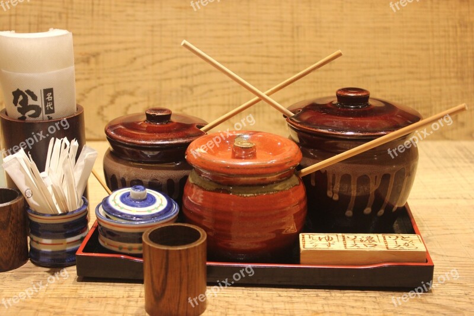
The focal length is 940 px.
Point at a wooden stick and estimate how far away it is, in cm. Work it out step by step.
Position in the image: (380, 141)
Endpoints: (296, 174), (467, 105)
Size in the image = sqrt((467 - 296)^2 + (174 - 105)^2) = 184 px
Physical size: about 18.8 cm
Distance = focal length * physical size / size in the image = 940 * 18.8 / 184 = 96.0 cm
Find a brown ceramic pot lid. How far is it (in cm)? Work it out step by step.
Position in the image: (350, 115)
Endpoints: (286, 118), (420, 116)
Size in the image = sqrt((420 - 286)^2 + (118 - 116)^2) = 134 px
Physical size: about 14.6 cm
Distance = focal length * physical size / size in the image = 940 * 14.6 / 134 = 102.4 cm
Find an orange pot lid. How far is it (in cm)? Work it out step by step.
Position in the image: (243, 153)
Endpoints: (186, 152), (301, 155)
Size in the image = sqrt((301 - 186)^2 + (155 - 152)^2) = 115 px
Physical size: about 11.9 cm
Distance = focal length * physical size / size in the image = 940 * 11.9 / 115 = 97.3 cm
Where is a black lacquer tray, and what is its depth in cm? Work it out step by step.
Position in the image: (269, 273)
Endpoints: (76, 264), (432, 270)
Size in the image = sqrt((432 - 76)^2 + (270 - 264)^2) = 356 px
Physical size: about 37.0 cm
Distance = focal length * physical size / size in the image = 940 * 37.0 / 356 = 97.7 cm
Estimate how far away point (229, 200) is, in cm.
95.3
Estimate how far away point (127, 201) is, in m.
0.986
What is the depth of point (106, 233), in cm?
98.4
